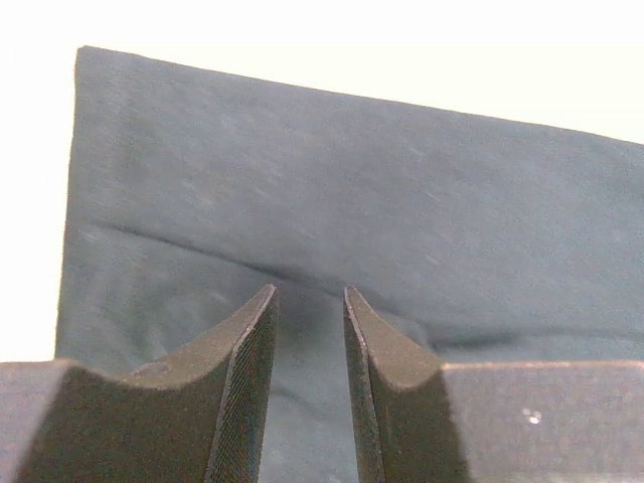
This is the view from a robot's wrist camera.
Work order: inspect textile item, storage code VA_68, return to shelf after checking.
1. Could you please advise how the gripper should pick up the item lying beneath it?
Pinch a raised fold gently between the fingertips and lift slowly so that it doesn't slip.
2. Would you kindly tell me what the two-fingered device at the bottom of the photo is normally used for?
It is normally used for grasping and holding objects.
3. Please tell me the depth of point [206, 252] as seen from the camera. (in inches)
6.8 inches
4. Point [217, 341] and the dark cloth seen at [352, 172]: which of them is farther from the lens?
the dark cloth seen at [352, 172]
5. How far into the scene is point [359, 93], counting from the camera? (in inches)
7.0 inches
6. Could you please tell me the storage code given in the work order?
VA_68
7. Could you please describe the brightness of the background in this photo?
Very bright, almost washed out
